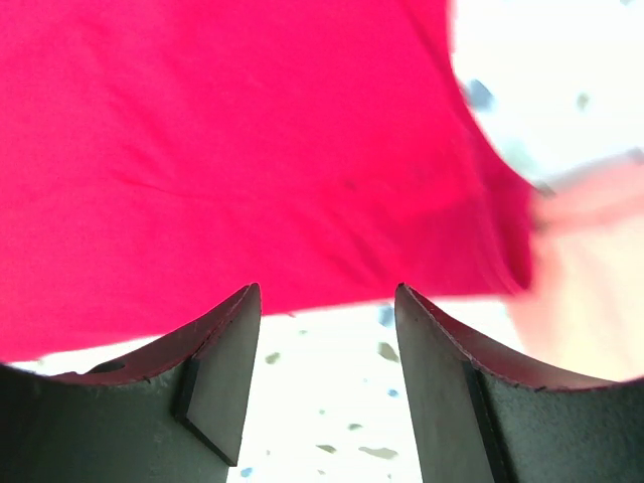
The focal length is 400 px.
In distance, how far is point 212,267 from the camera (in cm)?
26.6

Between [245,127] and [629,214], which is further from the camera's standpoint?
[245,127]

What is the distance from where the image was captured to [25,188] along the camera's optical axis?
284 mm

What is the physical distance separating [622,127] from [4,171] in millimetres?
393

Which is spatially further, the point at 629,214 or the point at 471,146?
the point at 471,146

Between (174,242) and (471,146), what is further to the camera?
(174,242)

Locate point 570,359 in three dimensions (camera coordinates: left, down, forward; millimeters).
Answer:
(-126, 59, 206)

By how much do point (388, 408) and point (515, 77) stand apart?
0.21 metres

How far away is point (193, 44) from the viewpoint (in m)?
0.23

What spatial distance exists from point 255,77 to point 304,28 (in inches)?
1.51

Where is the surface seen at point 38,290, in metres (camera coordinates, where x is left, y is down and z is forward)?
(0.231, 0.034, 0.310)

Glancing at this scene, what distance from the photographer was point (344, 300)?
251 mm

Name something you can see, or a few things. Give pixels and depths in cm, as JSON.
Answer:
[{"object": "hem", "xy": [310, 301], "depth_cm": 25.7}]

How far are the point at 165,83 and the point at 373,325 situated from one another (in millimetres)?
198

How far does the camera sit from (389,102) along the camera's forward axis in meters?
0.21

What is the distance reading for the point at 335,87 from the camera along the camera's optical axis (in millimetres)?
217

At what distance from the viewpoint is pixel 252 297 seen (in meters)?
0.14

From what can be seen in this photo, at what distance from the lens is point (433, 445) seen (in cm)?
9.6
